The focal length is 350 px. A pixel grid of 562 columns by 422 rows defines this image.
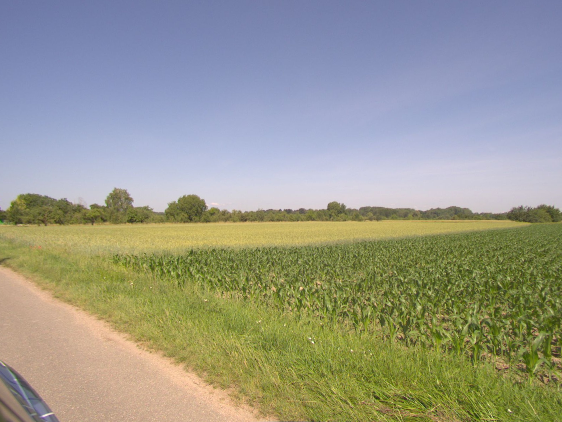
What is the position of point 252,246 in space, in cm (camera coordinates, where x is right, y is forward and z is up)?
(-171, 2140, -208)

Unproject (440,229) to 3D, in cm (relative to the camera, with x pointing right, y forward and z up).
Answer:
(2492, 5338, -276)

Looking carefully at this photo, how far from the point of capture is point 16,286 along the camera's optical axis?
810 centimetres

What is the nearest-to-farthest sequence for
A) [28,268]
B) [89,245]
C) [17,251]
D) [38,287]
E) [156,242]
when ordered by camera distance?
[38,287] → [28,268] → [17,251] → [89,245] → [156,242]

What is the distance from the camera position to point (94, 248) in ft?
54.7

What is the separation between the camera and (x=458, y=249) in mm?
20515

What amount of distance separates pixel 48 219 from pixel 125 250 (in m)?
78.0

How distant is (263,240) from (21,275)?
643 inches

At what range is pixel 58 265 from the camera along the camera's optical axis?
9.92 meters

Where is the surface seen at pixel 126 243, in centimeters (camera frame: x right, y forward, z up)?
(-838, 1954, -174)

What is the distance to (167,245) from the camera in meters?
19.1

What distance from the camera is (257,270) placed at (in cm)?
1447

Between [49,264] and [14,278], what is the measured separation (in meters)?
0.98

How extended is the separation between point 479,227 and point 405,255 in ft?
201

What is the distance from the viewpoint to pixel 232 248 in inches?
810

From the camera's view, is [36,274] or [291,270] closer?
[36,274]

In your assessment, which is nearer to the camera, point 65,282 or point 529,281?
point 65,282

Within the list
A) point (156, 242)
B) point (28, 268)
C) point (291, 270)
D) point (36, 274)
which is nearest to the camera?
point (36, 274)

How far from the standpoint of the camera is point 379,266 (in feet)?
41.6

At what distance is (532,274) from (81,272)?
1317cm

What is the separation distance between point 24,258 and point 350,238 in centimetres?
2305

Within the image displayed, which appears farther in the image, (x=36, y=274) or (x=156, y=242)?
(x=156, y=242)

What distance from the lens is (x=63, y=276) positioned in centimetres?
833
